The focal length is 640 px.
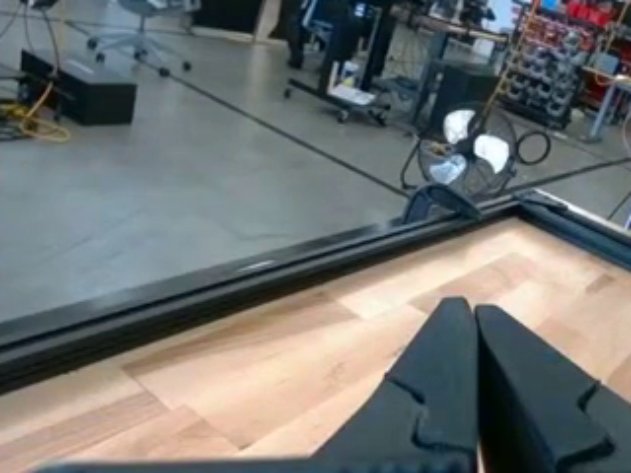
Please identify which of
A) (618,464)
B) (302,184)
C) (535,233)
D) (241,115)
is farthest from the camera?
(241,115)

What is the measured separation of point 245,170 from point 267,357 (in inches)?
80.72

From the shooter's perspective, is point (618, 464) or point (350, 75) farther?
point (350, 75)

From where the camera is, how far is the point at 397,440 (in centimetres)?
6.2

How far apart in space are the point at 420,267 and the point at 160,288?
0.169 metres

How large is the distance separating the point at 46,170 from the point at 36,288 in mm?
578

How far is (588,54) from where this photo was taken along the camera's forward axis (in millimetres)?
3406

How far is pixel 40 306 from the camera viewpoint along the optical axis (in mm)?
1548

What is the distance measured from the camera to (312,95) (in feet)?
10.453

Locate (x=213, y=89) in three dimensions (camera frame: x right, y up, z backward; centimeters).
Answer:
(-44.2, 65.9, -295.2)

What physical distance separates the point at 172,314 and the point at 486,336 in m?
0.269

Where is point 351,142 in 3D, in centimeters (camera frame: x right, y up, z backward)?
(16.4, 40.5, -276.4)

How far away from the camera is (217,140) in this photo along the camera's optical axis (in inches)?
97.61

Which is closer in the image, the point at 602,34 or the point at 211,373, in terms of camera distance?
the point at 211,373

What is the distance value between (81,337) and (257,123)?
247.5 cm

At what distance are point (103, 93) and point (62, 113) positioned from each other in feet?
0.520

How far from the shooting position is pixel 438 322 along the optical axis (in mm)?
95

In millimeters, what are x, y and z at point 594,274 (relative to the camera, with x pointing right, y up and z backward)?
(218, -31, -474)

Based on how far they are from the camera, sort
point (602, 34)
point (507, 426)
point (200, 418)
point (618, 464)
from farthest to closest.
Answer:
point (602, 34) → point (200, 418) → point (507, 426) → point (618, 464)

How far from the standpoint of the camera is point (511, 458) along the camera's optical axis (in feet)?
0.246

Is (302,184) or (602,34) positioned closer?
(302,184)

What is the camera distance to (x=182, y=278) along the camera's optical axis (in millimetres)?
368

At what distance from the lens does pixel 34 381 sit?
0.298 m
